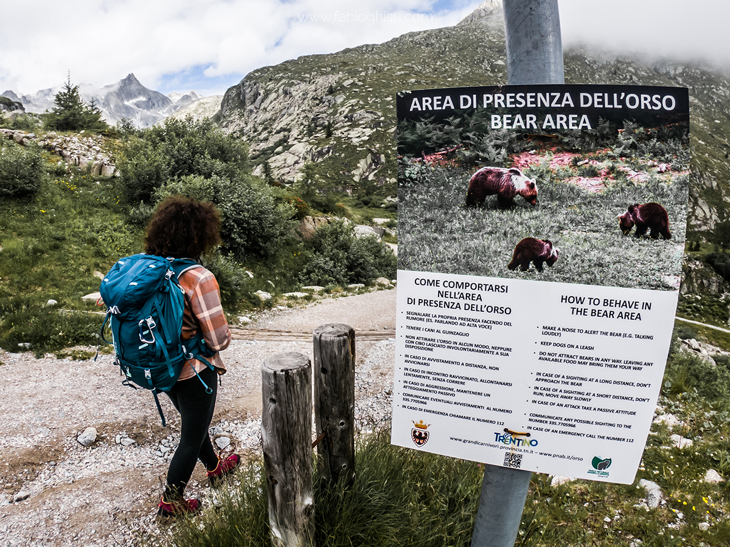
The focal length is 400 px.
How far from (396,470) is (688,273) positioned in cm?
7561

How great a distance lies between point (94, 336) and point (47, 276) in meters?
2.91

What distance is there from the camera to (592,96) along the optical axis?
141cm

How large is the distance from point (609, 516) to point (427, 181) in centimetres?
330

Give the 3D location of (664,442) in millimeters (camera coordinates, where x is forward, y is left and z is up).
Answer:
(4141, -3129, -1763)

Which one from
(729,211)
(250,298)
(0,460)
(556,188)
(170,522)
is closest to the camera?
(556,188)

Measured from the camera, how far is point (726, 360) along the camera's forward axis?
45.6ft

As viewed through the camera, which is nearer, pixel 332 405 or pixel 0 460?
pixel 332 405

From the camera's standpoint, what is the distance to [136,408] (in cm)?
459

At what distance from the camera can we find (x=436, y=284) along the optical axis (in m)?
1.66

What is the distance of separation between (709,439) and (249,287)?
341 inches

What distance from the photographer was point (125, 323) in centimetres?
227

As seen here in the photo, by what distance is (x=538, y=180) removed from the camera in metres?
1.47

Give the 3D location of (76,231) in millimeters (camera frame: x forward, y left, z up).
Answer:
(9742, 7077, 1024)

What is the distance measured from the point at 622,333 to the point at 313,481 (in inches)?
64.8

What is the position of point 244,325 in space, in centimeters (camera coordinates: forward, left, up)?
(815, 247, -107)

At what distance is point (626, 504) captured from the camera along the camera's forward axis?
3.31 metres

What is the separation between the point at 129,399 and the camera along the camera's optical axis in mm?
4781

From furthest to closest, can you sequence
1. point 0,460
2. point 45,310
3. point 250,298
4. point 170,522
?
point 250,298 → point 45,310 → point 0,460 → point 170,522

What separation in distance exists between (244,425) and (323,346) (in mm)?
3056

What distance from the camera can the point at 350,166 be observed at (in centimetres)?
6544

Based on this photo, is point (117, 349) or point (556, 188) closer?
point (556, 188)

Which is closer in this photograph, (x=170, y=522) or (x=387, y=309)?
(x=170, y=522)
